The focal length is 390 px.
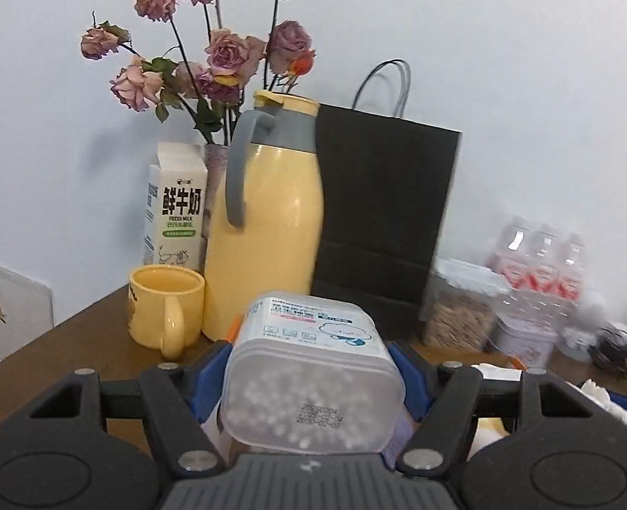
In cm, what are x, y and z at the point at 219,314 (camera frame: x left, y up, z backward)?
(11.5, -7.2, -45.7)

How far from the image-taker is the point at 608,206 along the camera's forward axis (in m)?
0.589

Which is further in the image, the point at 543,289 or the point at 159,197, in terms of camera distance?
the point at 543,289

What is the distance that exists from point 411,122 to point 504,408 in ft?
1.616

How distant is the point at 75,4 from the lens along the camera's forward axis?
0.633 meters

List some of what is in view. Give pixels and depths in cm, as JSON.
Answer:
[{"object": "translucent cotton swab box", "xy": [312, 386], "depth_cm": 11.2}]

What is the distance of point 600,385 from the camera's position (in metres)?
0.497

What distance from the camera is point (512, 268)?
0.601 metres

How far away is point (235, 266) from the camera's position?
43.8 cm

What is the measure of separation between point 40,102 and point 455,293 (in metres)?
0.969

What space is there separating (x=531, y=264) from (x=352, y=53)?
0.482 metres

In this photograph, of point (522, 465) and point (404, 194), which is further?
point (404, 194)

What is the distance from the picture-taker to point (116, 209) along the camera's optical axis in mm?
725

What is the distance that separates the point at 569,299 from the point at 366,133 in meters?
0.469

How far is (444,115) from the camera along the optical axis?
60.4cm

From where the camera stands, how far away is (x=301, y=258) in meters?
0.462

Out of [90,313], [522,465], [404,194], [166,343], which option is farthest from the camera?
[404,194]

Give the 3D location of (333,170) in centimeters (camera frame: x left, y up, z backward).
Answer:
(-2.9, 12.4, -55.6)
